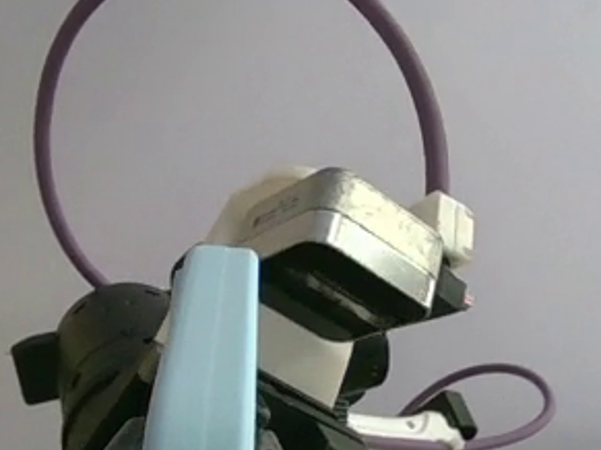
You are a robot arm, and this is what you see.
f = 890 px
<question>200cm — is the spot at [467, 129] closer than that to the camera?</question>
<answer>yes</answer>
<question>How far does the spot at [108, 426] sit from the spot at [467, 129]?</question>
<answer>approx 65.8cm</answer>
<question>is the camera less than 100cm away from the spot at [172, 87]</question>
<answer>yes</answer>
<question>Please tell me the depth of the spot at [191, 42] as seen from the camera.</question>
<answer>81.1cm or so.</answer>
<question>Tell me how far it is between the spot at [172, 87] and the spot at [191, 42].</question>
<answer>That's roughly 4.4cm.</answer>
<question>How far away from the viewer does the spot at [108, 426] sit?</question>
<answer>Depth: 23.4cm.</answer>
